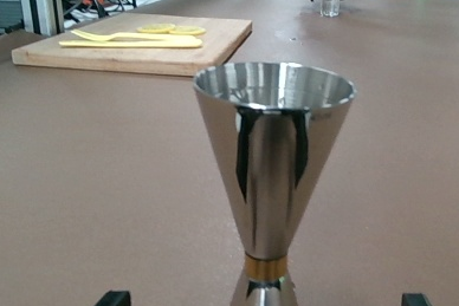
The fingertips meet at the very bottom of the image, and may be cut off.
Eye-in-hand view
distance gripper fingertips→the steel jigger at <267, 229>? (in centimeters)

4.2 cm from the fingertips.

